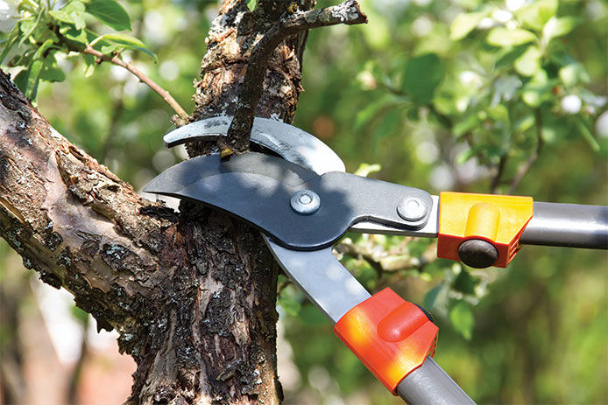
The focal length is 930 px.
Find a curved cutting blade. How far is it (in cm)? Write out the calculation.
Pixel: (268, 139)
Opposite edges: (166, 134), (343, 164)
Size in the image = sqrt((343 - 166)^2 + (164 - 134)^2) = 180 px
Real size ≈ 10.6 cm
Distance = focal length * real size / size in the image = 930 * 10.6 / 180 = 54.8 cm
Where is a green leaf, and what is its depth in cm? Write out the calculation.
Pixel: (125, 44)
Opposite edges: (98, 37), (158, 58)
Size in the image = sqrt((158 - 98)^2 + (58 - 37)^2) = 64 px
Real size ≈ 4.0 cm
Distance = focal length * real size / size in the image = 930 * 4.0 / 64 = 58.1 cm
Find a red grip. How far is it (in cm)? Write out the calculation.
Pixel: (388, 336)
Opposite edges: (349, 310), (424, 359)
Size in the image = sqrt((424 - 349)^2 + (359 - 310)^2) = 90 px
Real size ≈ 4.8 cm
Distance = focal length * real size / size in the image = 930 * 4.8 / 90 = 49.6 cm
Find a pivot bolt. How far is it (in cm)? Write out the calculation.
Pixel: (477, 253)
Opposite edges: (458, 249), (498, 257)
Size in the image = sqrt((498 - 458)^2 + (257 - 249)^2) = 41 px
Real size ≈ 2.3 cm
Distance = focal length * real size / size in the image = 930 * 2.3 / 41 = 52.2 cm
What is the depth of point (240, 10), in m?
0.56
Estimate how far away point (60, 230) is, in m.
0.48
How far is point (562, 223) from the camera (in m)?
0.53
